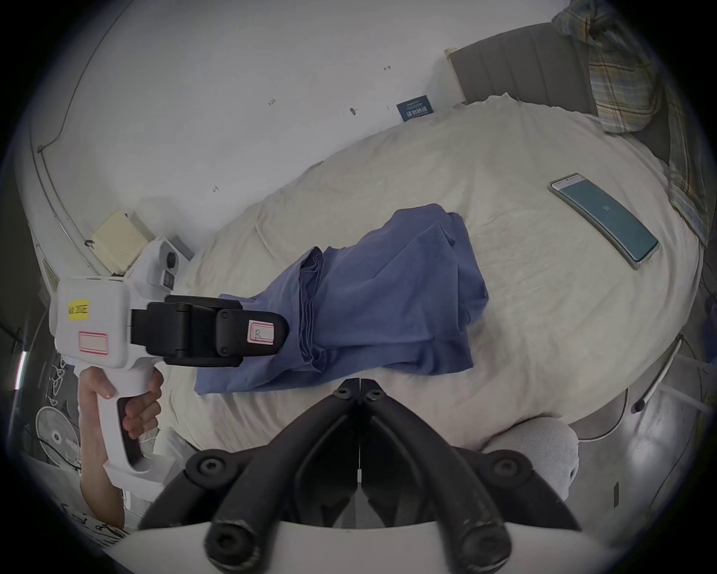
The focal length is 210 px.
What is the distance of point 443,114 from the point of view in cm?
60.8

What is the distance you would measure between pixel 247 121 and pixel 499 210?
130.3 cm

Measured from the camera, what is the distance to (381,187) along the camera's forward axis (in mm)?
374

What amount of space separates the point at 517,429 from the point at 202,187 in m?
1.71

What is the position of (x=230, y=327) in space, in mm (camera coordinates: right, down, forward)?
(-91, 29, 132)

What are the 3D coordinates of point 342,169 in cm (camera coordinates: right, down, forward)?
(-5.1, -37.9, 61.4)

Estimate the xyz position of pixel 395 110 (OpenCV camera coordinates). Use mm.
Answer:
(192, -925, 846)

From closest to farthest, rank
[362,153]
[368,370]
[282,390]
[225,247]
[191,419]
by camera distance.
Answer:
[368,370] < [282,390] < [191,419] < [362,153] < [225,247]

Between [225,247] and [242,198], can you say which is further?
[242,198]

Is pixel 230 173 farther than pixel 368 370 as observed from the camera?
Yes

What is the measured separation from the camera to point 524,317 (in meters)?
0.13

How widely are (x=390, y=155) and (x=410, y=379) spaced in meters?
0.53

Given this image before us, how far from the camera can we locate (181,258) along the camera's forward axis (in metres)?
1.28

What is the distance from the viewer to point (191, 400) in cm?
25.6

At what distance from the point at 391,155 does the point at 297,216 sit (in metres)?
0.29

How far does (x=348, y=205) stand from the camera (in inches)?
15.36

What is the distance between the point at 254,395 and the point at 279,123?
1247 millimetres

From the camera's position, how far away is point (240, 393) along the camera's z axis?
0.728 feet

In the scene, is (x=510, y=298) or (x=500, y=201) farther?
(x=500, y=201)

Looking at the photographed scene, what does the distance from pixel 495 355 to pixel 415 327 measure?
6.9 centimetres

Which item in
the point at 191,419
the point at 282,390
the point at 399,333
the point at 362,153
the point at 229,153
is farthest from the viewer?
the point at 229,153

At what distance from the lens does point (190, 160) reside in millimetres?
922

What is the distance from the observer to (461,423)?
0.12 m
